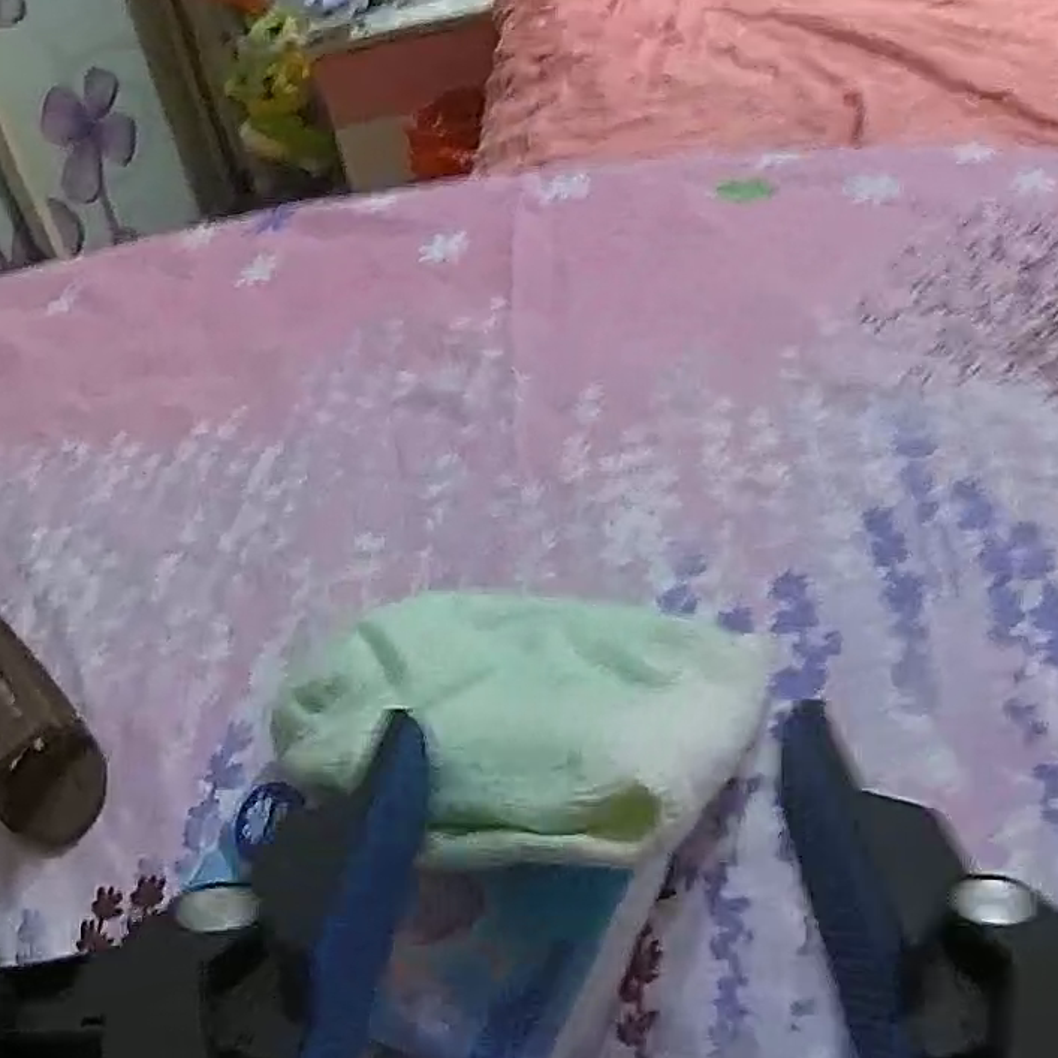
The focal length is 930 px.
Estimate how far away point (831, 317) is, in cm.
26.5
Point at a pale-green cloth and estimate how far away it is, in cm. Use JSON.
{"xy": [581, 726], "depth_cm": 13.4}
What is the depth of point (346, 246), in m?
0.34
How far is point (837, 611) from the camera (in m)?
0.19
